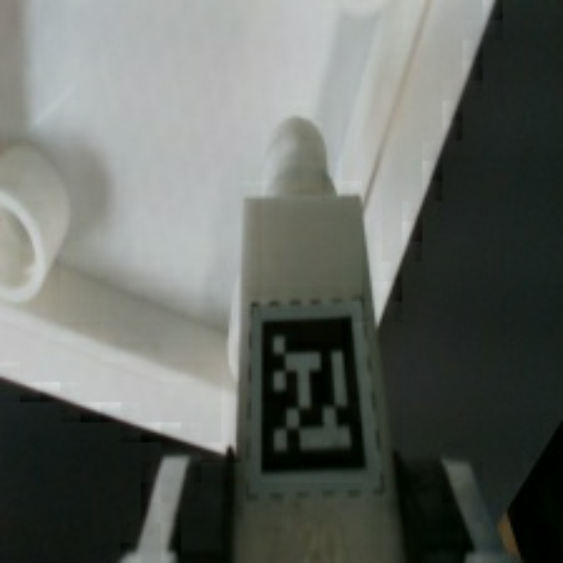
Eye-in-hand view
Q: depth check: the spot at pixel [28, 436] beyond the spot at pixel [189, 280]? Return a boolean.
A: True
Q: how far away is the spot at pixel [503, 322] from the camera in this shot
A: 8.6 inches.
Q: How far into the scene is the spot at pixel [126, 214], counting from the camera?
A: 7.5 inches.
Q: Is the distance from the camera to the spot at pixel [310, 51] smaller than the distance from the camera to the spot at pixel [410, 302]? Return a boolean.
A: True
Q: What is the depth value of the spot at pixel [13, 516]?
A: 10.5 inches.
